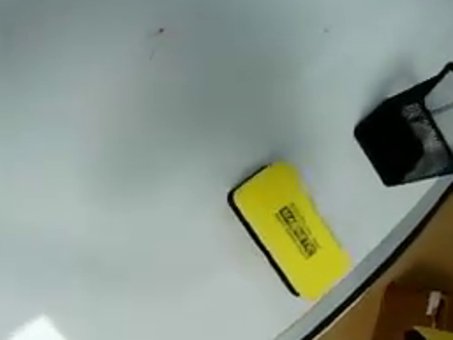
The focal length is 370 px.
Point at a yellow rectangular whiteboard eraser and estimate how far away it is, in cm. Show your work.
Position in the image: (274, 205)
Opposite edges: (263, 251), (318, 214)
Size in pixels = √((318 − 263)² + (251 − 214)²) = 66 px
Actual size ≈ 5.2 cm
Distance = focal length × actual size / size in pixels = 370 × 5.2 / 66 = 29.2 cm
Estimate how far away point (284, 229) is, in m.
0.28
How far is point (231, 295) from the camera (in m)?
0.28
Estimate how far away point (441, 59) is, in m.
0.39
